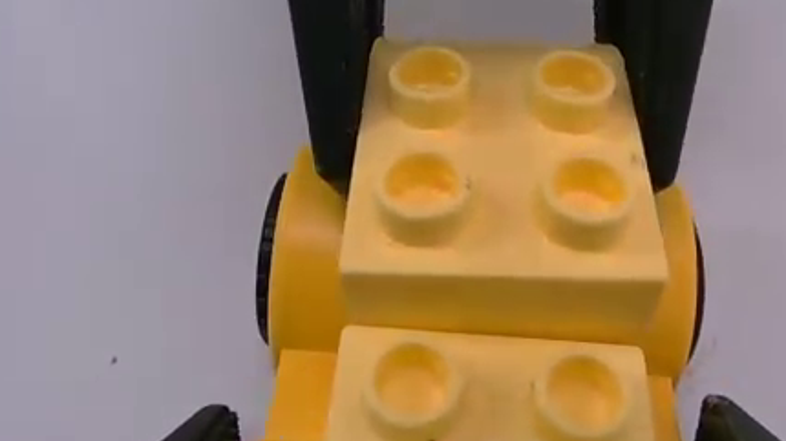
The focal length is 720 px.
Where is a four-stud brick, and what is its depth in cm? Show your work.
Pixel: (503, 258)
Opposite edges: (351, 183), (651, 189)
Apparent size = √((651 - 351)² + (189 - 183)²) = 300 px
Real size ≈ 3.3 cm
Distance from the camera = focal length · real size / apparent size = 720 · 3.3 / 300 = 7.9 cm
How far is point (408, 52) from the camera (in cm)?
8.9
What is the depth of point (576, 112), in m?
0.09
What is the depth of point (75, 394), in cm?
10.7
